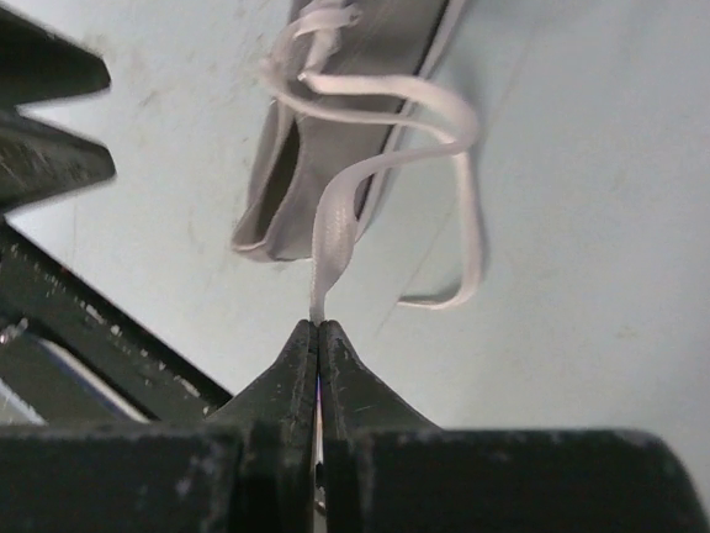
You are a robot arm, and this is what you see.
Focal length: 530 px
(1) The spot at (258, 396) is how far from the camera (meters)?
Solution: 0.089 m
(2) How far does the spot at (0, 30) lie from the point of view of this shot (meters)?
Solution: 0.158 m
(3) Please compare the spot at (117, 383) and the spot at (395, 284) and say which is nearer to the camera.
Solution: the spot at (395, 284)
